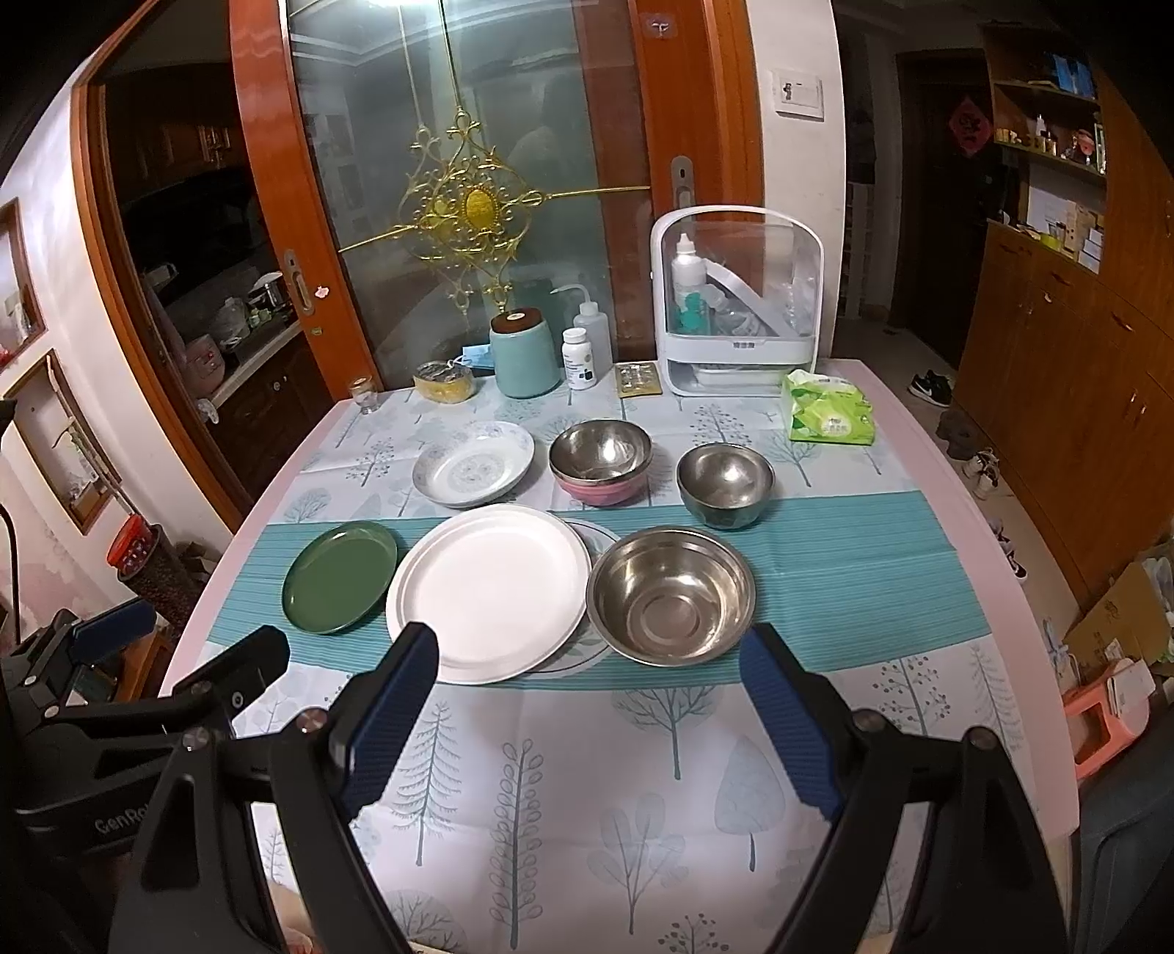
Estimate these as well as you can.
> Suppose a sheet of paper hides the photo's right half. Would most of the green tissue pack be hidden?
yes
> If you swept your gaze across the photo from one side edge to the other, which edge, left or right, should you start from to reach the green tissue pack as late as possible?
left
